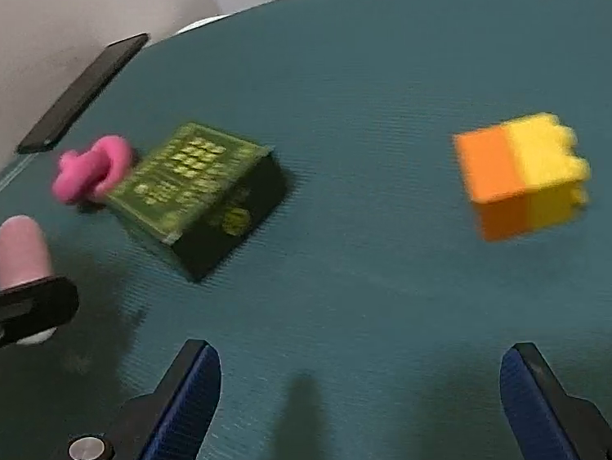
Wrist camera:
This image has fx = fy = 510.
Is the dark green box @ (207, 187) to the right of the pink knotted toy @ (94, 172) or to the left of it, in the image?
right

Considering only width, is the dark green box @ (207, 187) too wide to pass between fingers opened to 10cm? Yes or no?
no

